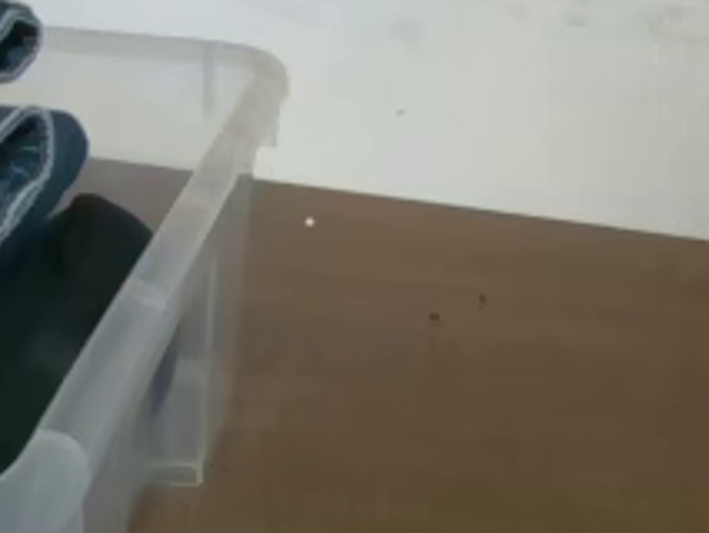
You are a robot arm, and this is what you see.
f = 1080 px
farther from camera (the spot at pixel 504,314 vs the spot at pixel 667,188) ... The spot at pixel 667,188.
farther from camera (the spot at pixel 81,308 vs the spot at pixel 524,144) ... The spot at pixel 524,144.
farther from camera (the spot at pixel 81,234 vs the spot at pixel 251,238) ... The spot at pixel 251,238.
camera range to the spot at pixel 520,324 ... 51.5 cm.
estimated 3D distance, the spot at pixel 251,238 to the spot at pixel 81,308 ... 26.8 cm.
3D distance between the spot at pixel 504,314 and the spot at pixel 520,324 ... 1.0 cm.
